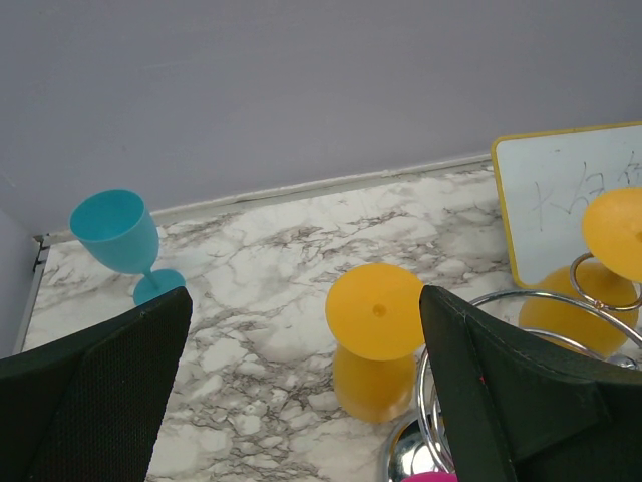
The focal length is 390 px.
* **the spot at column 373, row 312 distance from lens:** 27.5 cm
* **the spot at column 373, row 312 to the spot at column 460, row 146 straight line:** 54.5 cm
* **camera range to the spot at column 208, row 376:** 49.2 cm
